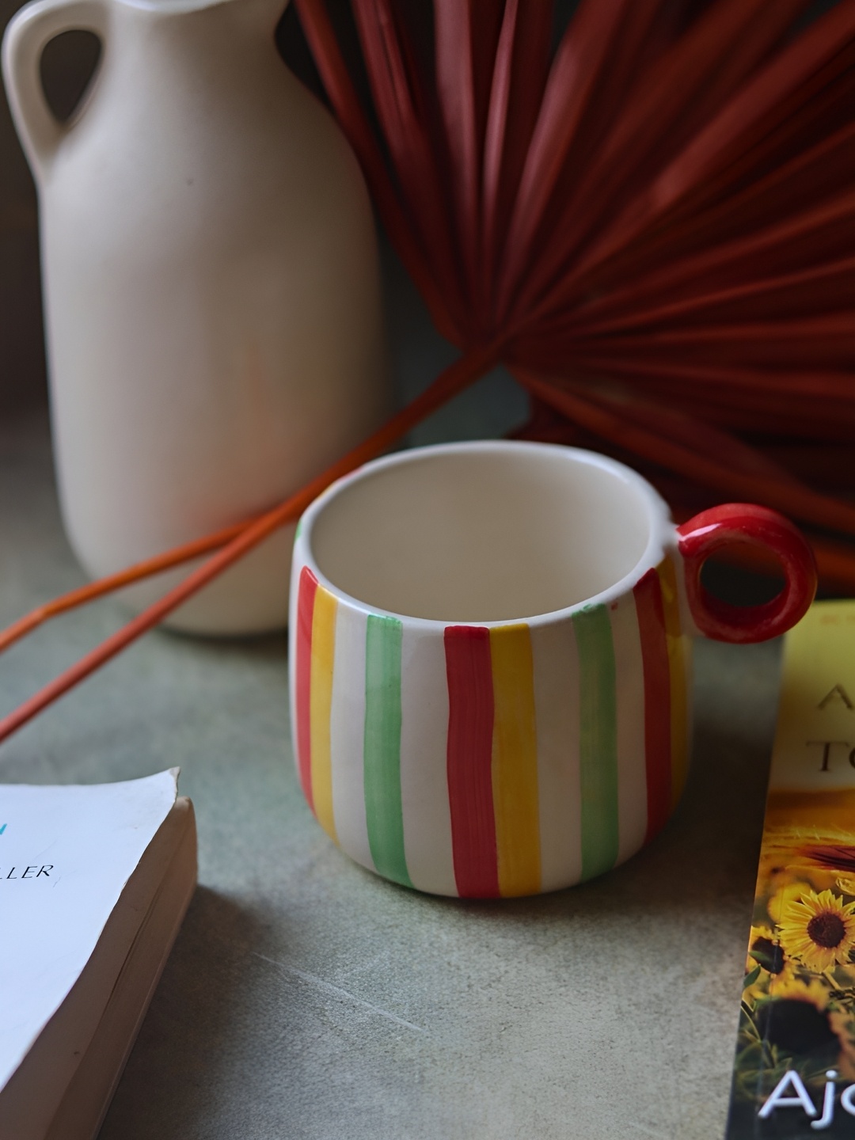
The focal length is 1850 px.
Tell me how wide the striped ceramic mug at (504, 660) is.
101 mm
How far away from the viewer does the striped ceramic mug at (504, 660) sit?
379 mm
